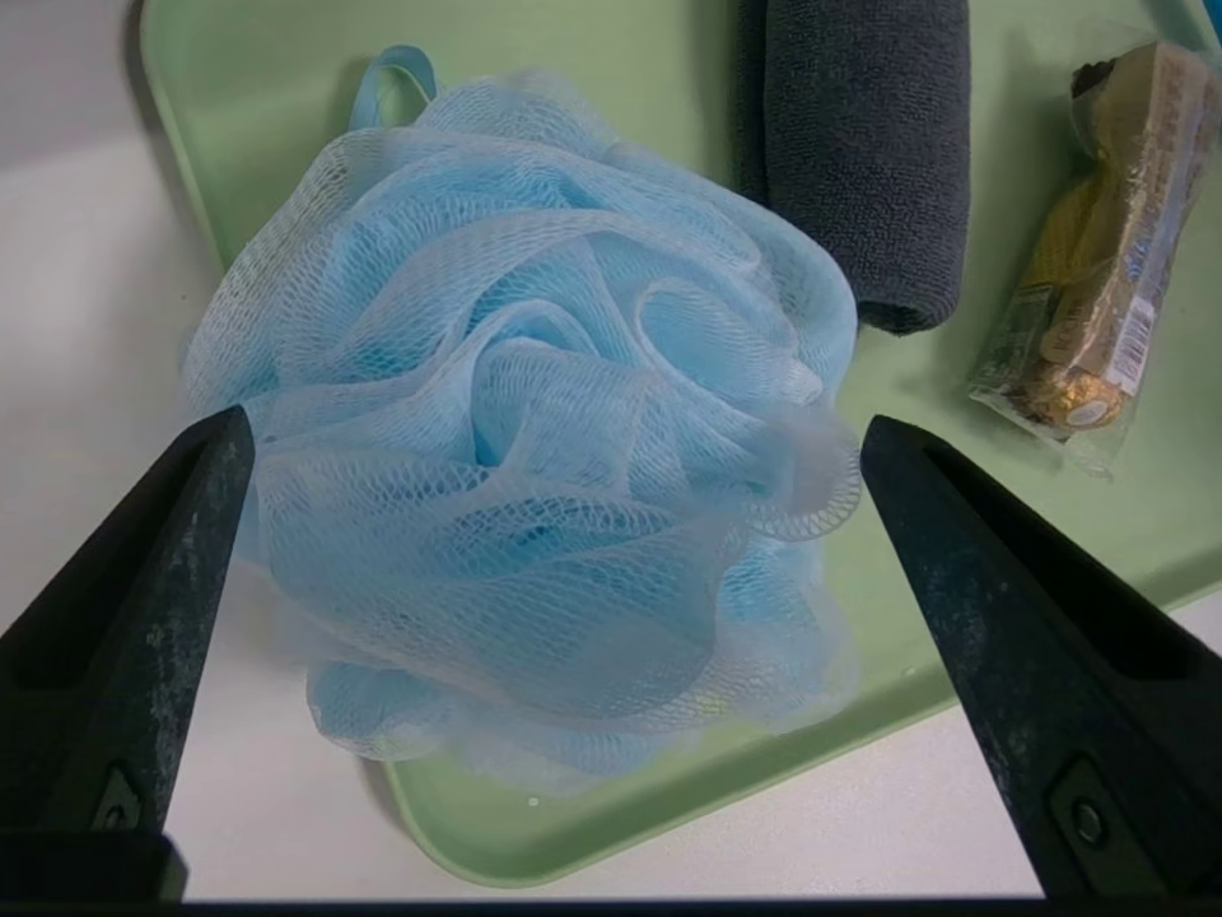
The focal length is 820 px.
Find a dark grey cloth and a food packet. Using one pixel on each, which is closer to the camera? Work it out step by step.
Dark grey cloth: at (852, 142), depth: about 20.8 cm
Food packet: at (1060, 367), depth: about 23.0 cm
Depths: 20.8 < 23.0
Closer: dark grey cloth
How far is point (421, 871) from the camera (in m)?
0.228
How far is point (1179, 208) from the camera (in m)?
0.232
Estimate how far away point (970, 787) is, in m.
0.256
